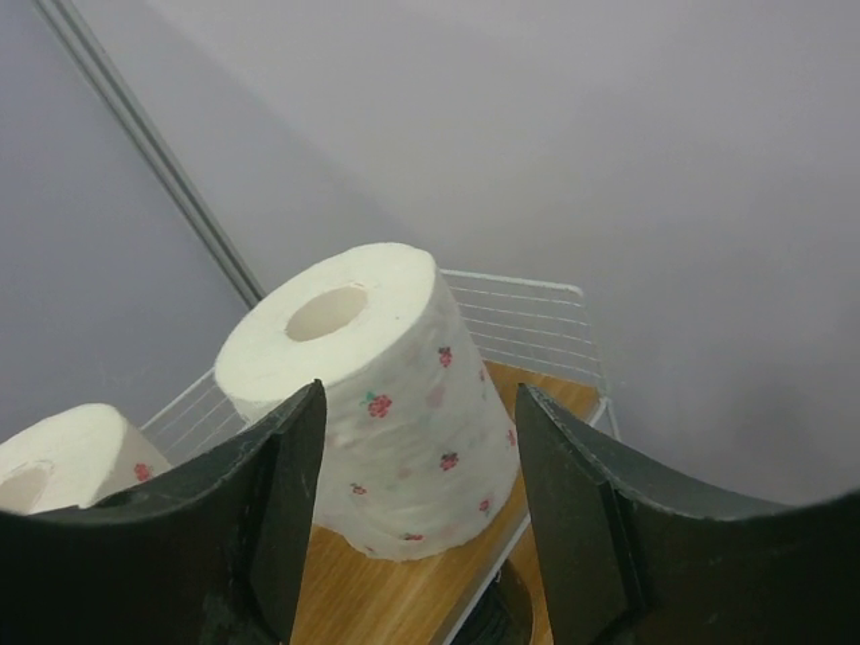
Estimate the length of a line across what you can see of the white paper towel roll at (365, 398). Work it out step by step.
Real size ≈ 15.1 cm
Edges: (300, 274), (445, 549)
Apparent size = sqrt((445 - 300)^2 + (549 - 274)^2) = 311 px
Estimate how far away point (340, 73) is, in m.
0.502
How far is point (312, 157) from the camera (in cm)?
60.1
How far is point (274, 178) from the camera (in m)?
0.666
